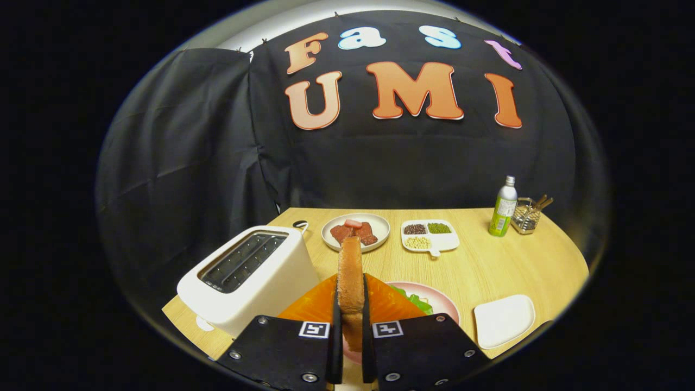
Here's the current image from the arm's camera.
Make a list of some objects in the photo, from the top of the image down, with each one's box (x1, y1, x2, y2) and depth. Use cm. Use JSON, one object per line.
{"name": "orange letter", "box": [367, 62, 464, 119], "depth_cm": 48.5}
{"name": "orange letter", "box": [285, 71, 342, 130], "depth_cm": 77.5}
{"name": "white round plate", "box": [321, 213, 390, 253], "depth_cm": 56.3}
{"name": "white divided dish", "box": [401, 219, 460, 257], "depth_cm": 43.5}
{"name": "red meat slice", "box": [355, 222, 373, 238], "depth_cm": 53.3}
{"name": "red meat slice", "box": [330, 225, 355, 244], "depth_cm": 52.3}
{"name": "pink plate", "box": [343, 282, 459, 365], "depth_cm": 23.3}

